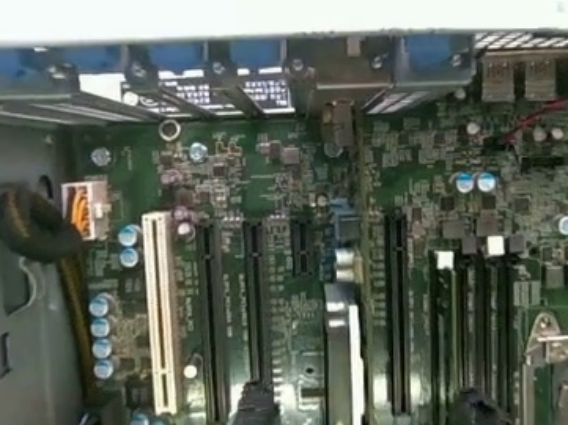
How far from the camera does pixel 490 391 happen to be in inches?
10.77

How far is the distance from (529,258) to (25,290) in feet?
0.685

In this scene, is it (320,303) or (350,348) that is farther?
(320,303)

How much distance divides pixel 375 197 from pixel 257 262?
2.31 inches

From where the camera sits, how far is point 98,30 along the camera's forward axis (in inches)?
4.81

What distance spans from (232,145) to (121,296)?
8.2 cm

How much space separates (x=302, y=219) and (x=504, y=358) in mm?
110

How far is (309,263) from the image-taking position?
10.70 inches

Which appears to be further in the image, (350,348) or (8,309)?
(8,309)

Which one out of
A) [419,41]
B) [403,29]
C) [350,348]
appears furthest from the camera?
[350,348]

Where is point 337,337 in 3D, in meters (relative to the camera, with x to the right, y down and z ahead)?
(0.018, 0.041, 0.204)

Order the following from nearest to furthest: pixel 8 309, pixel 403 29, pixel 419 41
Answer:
pixel 403 29 → pixel 419 41 → pixel 8 309

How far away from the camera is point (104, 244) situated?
0.910 feet

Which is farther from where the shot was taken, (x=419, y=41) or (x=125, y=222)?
(x=125, y=222)

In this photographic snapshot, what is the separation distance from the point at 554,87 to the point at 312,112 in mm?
101

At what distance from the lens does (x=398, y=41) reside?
6.18 inches

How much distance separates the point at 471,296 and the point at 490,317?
0.040ft

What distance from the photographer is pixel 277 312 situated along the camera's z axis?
27.7 cm

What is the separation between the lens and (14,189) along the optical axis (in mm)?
225

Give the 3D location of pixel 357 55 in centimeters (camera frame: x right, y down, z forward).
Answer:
(1.9, -4.0, 15.8)

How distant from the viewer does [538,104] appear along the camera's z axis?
26.3 centimetres

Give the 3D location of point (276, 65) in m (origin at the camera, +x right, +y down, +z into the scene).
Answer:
(-0.002, -0.037, 0.155)

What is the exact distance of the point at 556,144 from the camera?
264 mm
